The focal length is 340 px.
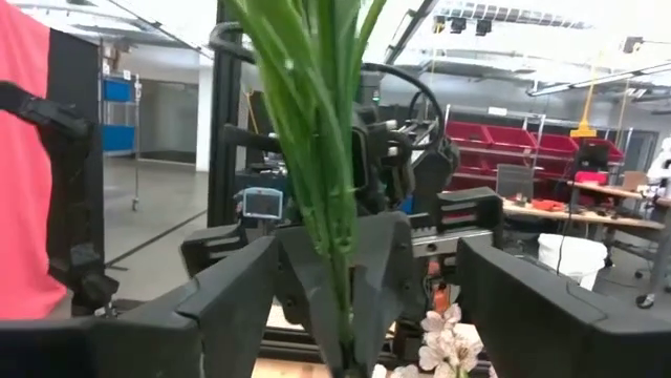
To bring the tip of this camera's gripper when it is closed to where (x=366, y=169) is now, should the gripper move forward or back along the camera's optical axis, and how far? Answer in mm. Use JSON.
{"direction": "forward", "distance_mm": 99}

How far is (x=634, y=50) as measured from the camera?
3.921 m

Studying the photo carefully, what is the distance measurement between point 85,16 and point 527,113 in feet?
17.963

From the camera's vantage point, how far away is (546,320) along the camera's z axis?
0.218 feet

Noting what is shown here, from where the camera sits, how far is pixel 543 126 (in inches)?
162.22

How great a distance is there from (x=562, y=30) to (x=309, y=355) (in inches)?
185.41

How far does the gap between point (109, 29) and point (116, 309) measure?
15.574 feet

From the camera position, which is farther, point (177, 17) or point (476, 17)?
point (177, 17)

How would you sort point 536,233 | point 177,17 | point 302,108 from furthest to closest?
1. point 177,17
2. point 536,233
3. point 302,108

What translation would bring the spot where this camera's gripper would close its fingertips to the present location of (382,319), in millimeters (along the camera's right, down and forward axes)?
(10, 40, 44)

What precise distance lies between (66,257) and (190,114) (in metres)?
4.421

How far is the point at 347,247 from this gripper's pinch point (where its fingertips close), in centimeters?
1.6

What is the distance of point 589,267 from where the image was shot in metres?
2.347

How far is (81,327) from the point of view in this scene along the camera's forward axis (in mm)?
34

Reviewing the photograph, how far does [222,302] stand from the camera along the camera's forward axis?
2.59 inches

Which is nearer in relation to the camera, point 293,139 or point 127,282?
point 293,139

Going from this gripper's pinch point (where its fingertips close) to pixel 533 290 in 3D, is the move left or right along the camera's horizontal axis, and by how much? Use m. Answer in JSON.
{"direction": "right", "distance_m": 0.031}

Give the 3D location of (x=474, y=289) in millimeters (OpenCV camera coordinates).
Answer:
(38, 27, 93)

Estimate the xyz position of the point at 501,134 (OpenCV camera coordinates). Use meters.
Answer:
(1.883, -0.640, 3.875)

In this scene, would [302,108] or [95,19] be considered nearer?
[302,108]

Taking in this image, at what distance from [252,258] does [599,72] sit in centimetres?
534.1

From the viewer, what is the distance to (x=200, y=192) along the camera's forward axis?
4894mm

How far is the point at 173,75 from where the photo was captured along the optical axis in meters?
4.408

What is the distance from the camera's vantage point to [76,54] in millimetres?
2123

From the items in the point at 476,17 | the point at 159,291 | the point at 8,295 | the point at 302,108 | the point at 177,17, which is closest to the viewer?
the point at 302,108

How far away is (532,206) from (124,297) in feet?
11.001

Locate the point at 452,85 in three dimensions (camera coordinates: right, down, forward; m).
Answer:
(1.444, -1.322, 4.253)
